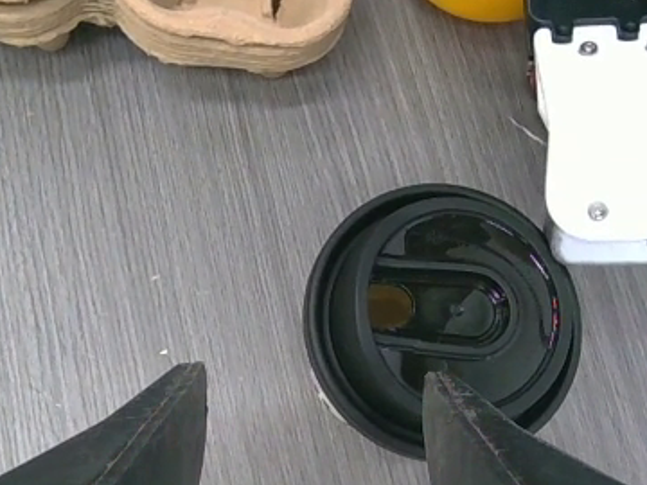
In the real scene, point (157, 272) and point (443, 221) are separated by 16 centimeters, point to point.
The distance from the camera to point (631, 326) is 35 centimeters.
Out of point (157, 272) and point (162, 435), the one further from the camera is point (157, 272).
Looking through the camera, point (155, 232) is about 33 centimeters away.
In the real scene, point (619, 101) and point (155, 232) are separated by 21 centimeters, point to point.
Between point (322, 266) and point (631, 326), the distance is 20 centimeters.
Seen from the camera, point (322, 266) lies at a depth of 22 centimeters.
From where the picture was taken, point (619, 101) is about 21 centimeters away.
